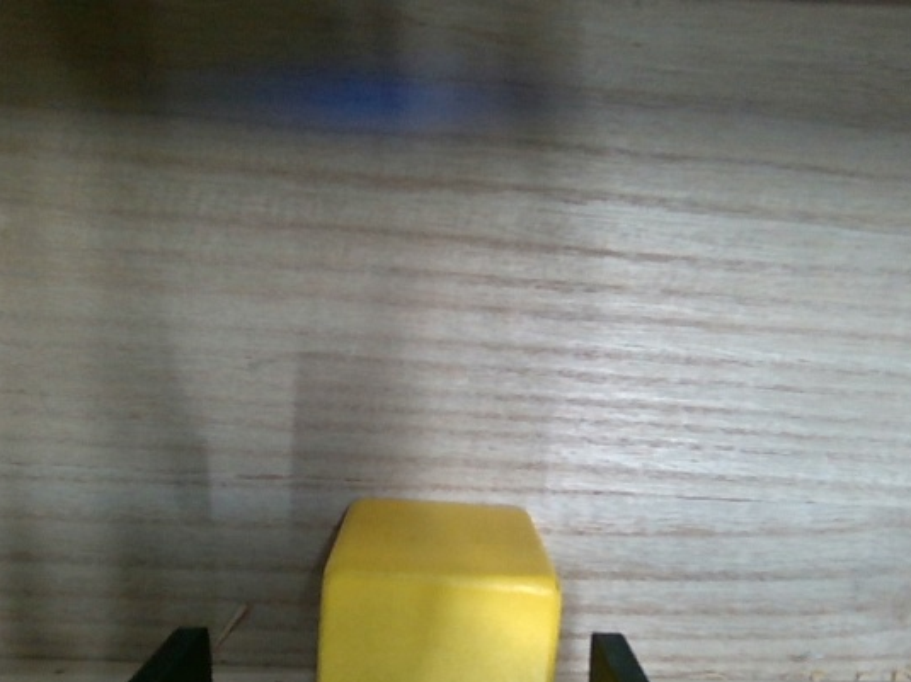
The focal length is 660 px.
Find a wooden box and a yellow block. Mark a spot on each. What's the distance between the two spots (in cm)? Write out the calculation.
Wooden box: pixel (629, 271), depth ≈ 17.2 cm
Yellow block: pixel (440, 596), depth ≈ 13.4 cm
Offset in the image plane ≈ 8.9 cm
Depth offset = 17.2 - 13.4 = 3.8 cm
Total distance = √(offset in the image plane² + depth offset²) = √(8.9² + 3.8²) = 9.7 cm
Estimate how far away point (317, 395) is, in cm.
17.5
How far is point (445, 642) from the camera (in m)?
0.136
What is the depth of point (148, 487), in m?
0.178
